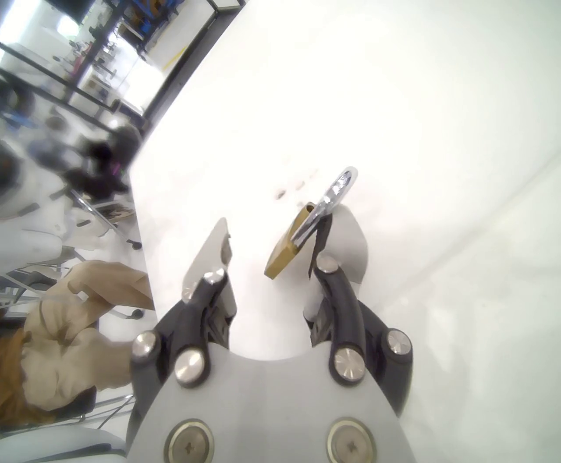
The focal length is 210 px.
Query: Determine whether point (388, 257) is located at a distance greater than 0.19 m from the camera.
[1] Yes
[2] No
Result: 2
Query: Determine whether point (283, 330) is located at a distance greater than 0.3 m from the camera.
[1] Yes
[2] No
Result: 2
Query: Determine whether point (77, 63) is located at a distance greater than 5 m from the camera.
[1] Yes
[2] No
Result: 2
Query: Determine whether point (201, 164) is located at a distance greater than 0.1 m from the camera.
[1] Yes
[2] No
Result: 1
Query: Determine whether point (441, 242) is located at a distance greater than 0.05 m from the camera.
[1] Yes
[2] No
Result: 1
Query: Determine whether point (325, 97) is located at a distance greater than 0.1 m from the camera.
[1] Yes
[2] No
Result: 1
